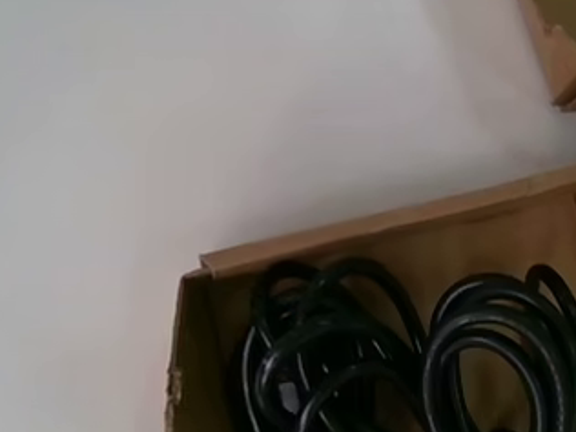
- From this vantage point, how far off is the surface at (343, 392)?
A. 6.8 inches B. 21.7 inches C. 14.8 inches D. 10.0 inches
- D. 10.0 inches
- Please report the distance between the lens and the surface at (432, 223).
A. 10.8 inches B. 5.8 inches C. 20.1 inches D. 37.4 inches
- A. 10.8 inches
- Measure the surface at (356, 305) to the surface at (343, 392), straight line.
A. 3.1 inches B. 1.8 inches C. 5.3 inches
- B. 1.8 inches
